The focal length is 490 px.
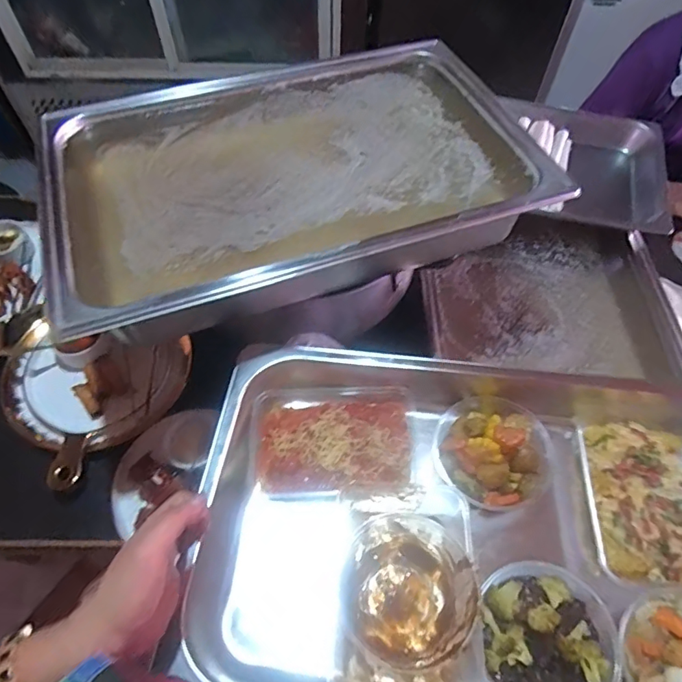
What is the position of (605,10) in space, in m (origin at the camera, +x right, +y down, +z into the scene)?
(0.751, -0.939, 1.397)

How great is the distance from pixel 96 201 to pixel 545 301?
0.613 meters

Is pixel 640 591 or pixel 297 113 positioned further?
pixel 297 113

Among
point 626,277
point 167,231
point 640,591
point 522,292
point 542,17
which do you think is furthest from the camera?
point 542,17

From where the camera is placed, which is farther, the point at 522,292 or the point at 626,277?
the point at 626,277

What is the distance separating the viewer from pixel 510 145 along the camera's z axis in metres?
0.591

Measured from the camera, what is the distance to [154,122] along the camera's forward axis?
24.13 inches

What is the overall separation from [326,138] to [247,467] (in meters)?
0.404

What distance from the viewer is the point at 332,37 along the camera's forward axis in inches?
57.06

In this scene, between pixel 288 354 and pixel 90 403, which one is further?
pixel 90 403

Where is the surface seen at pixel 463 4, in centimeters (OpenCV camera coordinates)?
(34.8, -95.8, 140.4)

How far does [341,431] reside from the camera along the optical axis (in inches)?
20.50

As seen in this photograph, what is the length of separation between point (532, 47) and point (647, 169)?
877 mm

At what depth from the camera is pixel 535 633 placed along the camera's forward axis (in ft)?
1.329

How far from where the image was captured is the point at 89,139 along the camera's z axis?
0.612m

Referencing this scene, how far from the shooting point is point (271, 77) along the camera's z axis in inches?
25.74

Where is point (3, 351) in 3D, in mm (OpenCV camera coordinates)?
(-466, 14, 680)

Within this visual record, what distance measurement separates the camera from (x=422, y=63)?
684 millimetres

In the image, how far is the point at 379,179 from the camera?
1.875 ft

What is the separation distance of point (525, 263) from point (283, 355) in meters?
0.444

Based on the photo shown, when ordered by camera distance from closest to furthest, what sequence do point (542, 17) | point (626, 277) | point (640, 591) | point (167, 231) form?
point (640, 591) → point (167, 231) → point (626, 277) → point (542, 17)

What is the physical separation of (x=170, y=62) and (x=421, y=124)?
121.1 centimetres

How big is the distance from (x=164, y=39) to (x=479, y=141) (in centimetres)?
126.4
